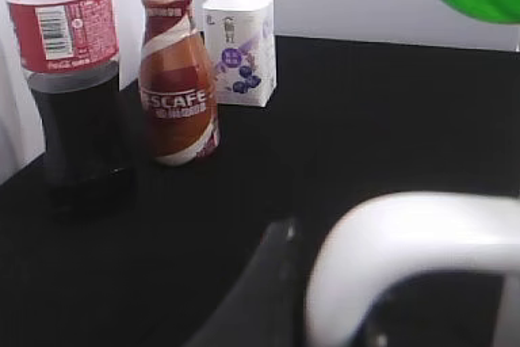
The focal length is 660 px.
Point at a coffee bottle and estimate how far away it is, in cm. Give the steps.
Location: (178, 67)
Edges: (141, 62), (207, 55)
Span in the image = √((207 − 141)² + (62 − 55)²) = 66 px
Actual span ≈ 5.2 cm
Distance = focal length × actual span ÷ span in the image = 660 × 5.2 ÷ 66 = 52.0 cm
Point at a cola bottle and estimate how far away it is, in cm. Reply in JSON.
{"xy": [64, 38], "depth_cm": 42.5}
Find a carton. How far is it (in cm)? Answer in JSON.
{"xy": [239, 35], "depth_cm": 62.6}
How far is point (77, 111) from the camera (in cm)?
44.9
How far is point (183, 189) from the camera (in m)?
0.51
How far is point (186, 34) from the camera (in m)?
0.52
